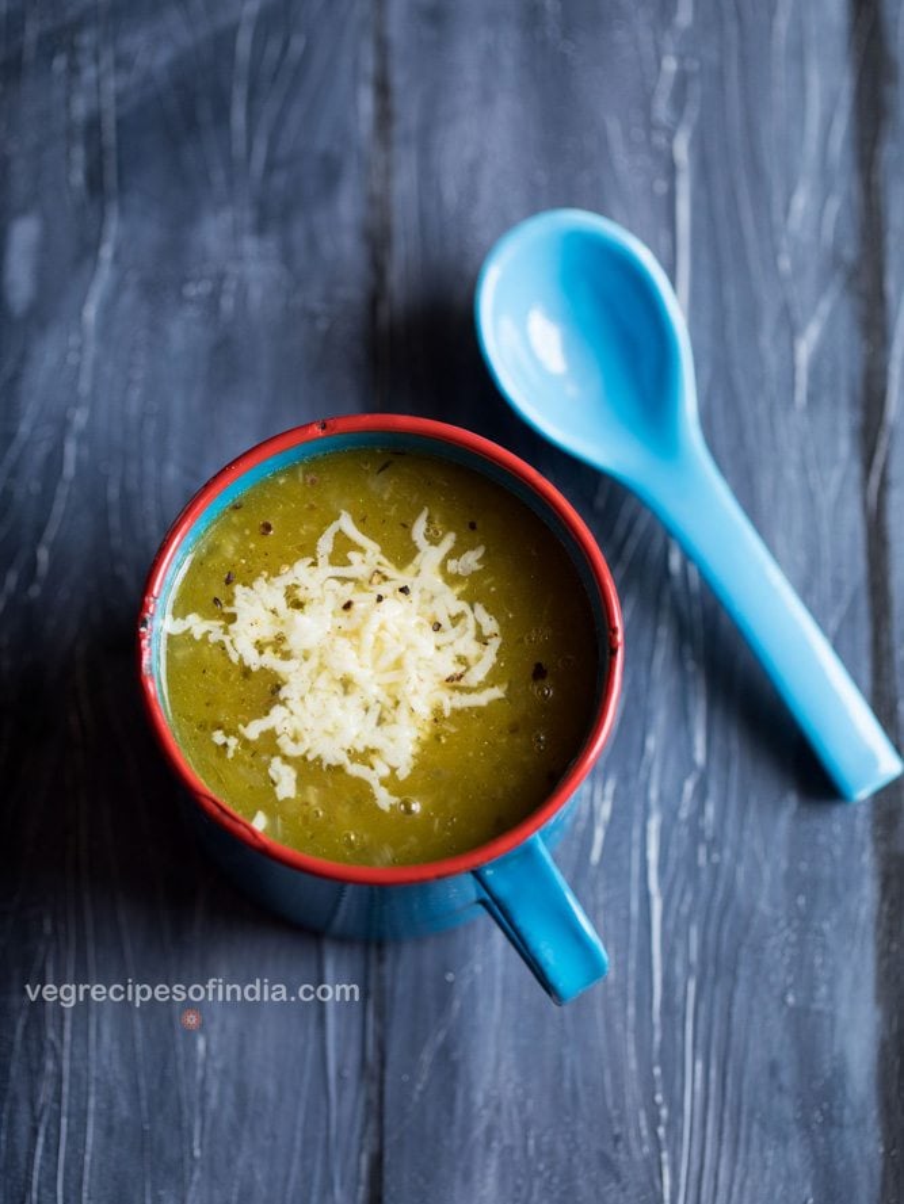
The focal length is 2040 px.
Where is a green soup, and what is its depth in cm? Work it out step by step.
Location: (378, 660)
Opposite edges: (167, 623), (594, 692)
Span in pixels = sqrt((594 - 167)^2 + (692 - 623)^2) = 433 px
True span ≈ 7.8 cm
Distance from the camera = focal length * true span / span in pixels = 2040 * 7.8 / 433 = 36.7 cm
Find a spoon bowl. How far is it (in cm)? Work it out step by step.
Location: (588, 340)
Opposite edges: (523, 224), (656, 459)
Span in pixels = sqrt((656 - 523)^2 + (459 - 224)^2) = 270 px
True span ≈ 5.6 cm
Distance from the camera = focal length * true span / span in pixels = 2040 * 5.6 / 270 = 42.3 cm
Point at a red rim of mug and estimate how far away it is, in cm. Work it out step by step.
Location: (480, 450)
Opposite edges: (297, 430), (472, 868)
Span in pixels = sqrt((472 - 297)^2 + (868 - 430)^2) = 472 px
True span ≈ 8.3 cm
Distance from the camera = focal length * true span / span in pixels = 2040 * 8.3 / 472 = 35.9 cm
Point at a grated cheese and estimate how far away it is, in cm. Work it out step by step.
Location: (358, 653)
Opposite edges: (214, 734), (488, 612)
Span in pixels = sqrt((488 - 214)^2 + (734 - 612)^2) = 300 px
True span ≈ 5.4 cm
Distance from the camera = focal length * true span / span in pixels = 2040 * 5.4 / 300 = 36.7 cm
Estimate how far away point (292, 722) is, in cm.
36.5
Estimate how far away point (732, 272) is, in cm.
43.3
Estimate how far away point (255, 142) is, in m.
0.431
